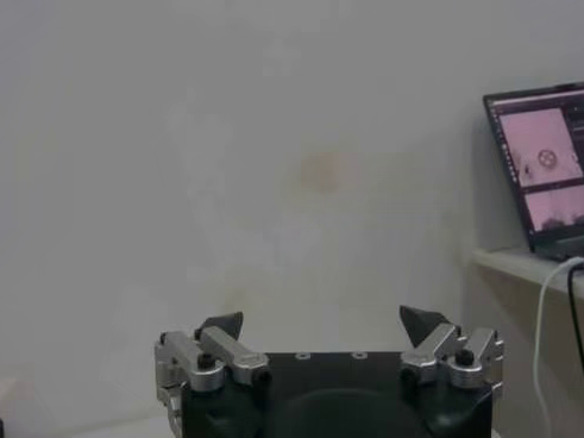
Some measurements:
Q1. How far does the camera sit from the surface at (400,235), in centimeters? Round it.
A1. 63 centimeters from the camera.

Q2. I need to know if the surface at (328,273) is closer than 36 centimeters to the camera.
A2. No

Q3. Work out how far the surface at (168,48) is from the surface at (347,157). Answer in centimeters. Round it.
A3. Estimated: 30 centimeters.

